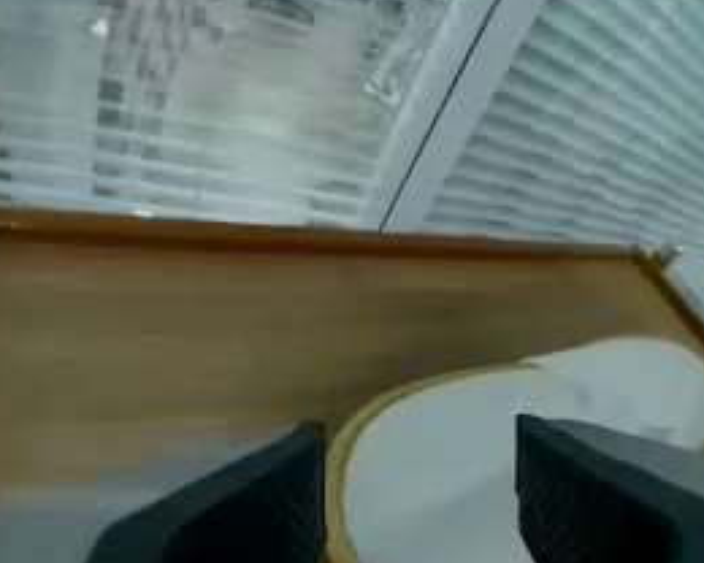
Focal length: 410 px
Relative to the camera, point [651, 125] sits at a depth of 38.5 cm.
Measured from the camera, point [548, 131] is 36.6 cm away.
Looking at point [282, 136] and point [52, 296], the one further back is point [282, 136].
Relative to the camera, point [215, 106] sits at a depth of 29.4 cm.
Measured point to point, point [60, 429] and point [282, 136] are 25.8 cm apart.
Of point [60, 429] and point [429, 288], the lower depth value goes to point [60, 429].
